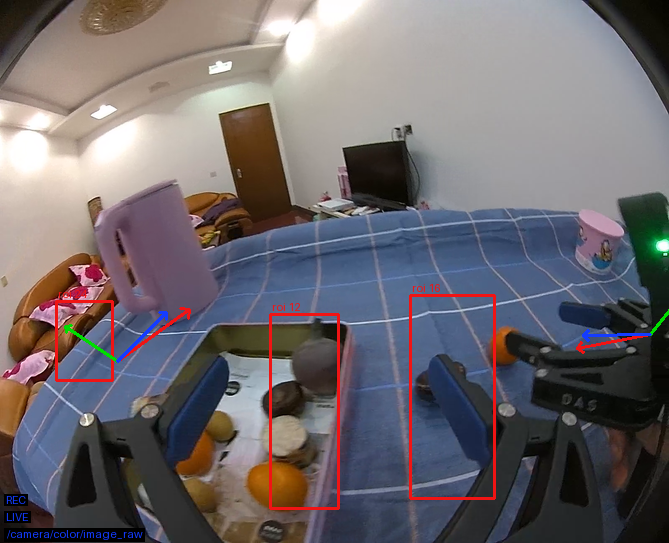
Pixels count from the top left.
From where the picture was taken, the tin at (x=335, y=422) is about 13.7 centimeters away.
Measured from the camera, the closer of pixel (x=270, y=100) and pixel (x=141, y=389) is pixel (x=141, y=389).
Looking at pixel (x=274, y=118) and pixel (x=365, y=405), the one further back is pixel (x=274, y=118).
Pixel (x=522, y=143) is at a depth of 75.8 centimeters.
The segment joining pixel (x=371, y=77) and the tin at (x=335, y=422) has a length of 211.6 centimeters.
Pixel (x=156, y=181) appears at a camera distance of 316.6 centimeters.
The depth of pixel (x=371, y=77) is 143.0 centimeters.
